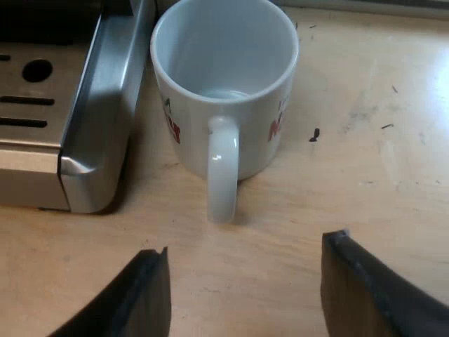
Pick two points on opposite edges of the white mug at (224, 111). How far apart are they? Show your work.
Physical size ≈ 7.4 cm
Opposite edges: (163, 111), (285, 111)
Apparent size = 285 − 163 = 122 px
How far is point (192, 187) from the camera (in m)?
0.30
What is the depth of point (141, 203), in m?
0.30
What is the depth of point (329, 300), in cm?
12.0
